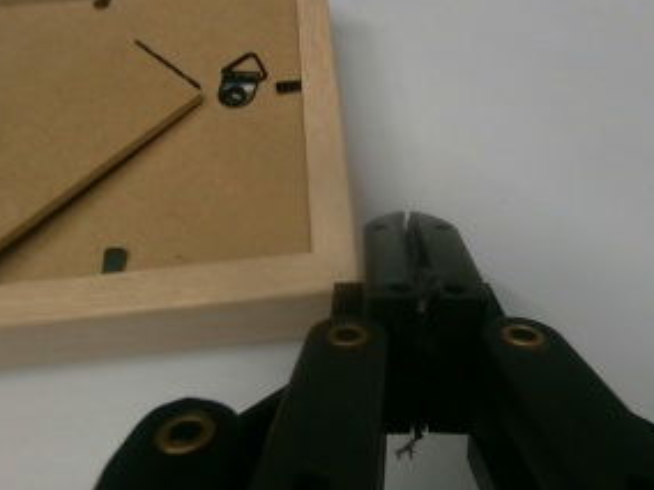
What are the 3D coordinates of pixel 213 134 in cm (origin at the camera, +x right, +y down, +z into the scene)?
(-2.9, -2.8, 12.8)

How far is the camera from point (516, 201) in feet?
0.451

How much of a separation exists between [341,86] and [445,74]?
35 millimetres

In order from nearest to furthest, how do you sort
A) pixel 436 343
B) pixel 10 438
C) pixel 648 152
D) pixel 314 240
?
1. pixel 436 343
2. pixel 314 240
3. pixel 10 438
4. pixel 648 152

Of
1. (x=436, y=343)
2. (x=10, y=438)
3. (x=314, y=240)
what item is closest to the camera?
(x=436, y=343)

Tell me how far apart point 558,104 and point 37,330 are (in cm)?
15.5

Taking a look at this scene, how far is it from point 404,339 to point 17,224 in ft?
0.302

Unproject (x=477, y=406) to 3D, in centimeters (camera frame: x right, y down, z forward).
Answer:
(2.2, 2.4, 7.3)

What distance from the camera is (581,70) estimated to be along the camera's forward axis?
0.162m

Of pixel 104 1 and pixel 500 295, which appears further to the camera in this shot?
pixel 104 1

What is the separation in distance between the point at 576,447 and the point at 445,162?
108mm

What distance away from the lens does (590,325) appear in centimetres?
11.8

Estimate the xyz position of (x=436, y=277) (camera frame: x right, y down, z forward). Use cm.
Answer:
(1.6, 0.5, 7.4)

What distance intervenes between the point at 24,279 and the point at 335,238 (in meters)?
0.071

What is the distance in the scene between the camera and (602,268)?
125 mm

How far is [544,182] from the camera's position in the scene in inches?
5.51

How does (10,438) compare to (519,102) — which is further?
(519,102)

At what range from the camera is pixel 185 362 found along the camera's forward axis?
0.123m

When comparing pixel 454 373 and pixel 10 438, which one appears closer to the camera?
pixel 454 373

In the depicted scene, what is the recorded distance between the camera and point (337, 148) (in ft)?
0.386

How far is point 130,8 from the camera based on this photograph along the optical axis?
15.2cm

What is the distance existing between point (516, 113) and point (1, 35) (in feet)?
0.511

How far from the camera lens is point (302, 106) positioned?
0.127 metres
